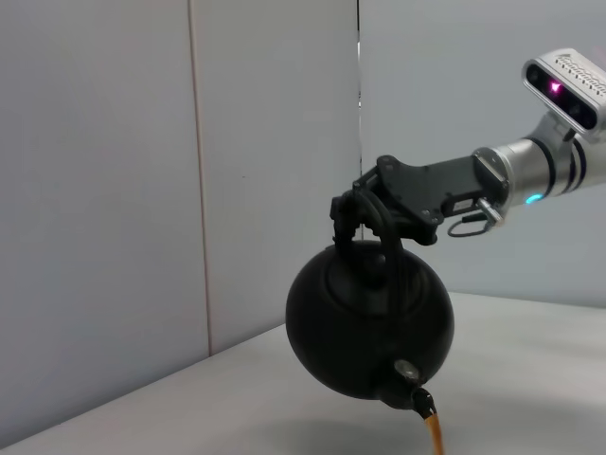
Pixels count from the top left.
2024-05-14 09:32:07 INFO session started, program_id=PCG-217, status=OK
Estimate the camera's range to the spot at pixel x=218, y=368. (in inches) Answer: 25.8
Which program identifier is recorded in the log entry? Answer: The recorded program identifier is PCG-217.
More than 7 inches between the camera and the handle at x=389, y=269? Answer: Yep
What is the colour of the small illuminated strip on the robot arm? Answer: The illuminated strip is a bright cyan blue.
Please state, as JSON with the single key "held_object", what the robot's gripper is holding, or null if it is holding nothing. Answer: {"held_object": "rounded black vessel resembling a kettle"}
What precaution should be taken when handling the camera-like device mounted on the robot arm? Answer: One should avoid touching its front lenses, so that they remain clean and unscratched.
